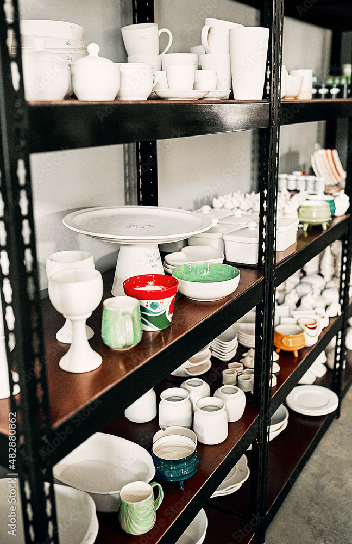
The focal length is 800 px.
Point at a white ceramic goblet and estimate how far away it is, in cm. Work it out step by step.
Pixel: (77, 309)
Edges: (74, 269), (81, 371)
Size in the image = √((81 − 74)² + (371 − 269)²) = 102 px
Real size ≈ 17.2 cm
Distance from the camera = focal length × real size / size in the image = 800 × 17.2 / 102 = 134.9 cm
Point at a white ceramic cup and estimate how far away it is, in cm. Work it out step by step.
Pixel: (249, 61)
Edges: (247, 99), (249, 26)
Size in the image = √((249 − 247)² + (99 − 26)²) = 73 px
Real size ≈ 15.1 cm
Distance from the camera = focal length × real size / size in the image = 800 × 15.1 / 73 = 165.5 cm
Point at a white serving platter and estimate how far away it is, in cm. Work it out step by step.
Pixel: (105, 468)
Edges: (54, 475), (152, 463)
Size in the image = √((152 − 54)² + (475 − 463)²) = 99 px
Real size ≈ 20.8 cm
Distance from the camera = focal length × real size / size in the image = 800 × 20.8 / 99 = 168.1 cm
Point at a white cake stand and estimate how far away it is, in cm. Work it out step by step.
Pixel: (136, 234)
Edges: (64, 225), (210, 227)
Size in the image = √((210 − 64)² + (227 − 225)²) = 146 px
Real size ≈ 30.1 cm
Distance from the camera = focal length × real size / size in the image = 800 × 30.1 / 146 = 164.9 cm
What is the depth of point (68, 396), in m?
1.296
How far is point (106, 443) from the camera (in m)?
1.709
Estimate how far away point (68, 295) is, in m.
1.318
